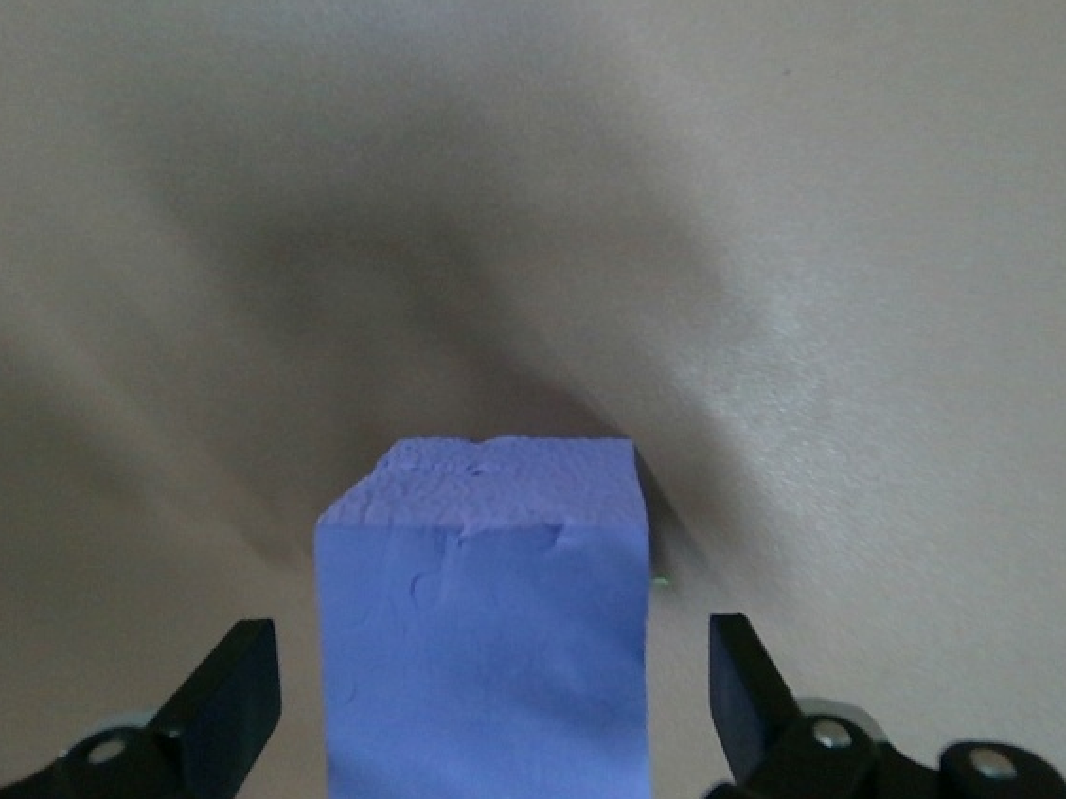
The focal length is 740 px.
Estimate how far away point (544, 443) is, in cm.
17.3
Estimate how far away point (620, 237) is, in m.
0.171
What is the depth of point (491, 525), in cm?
12.5
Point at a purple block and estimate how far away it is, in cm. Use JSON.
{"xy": [483, 568], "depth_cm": 12.5}
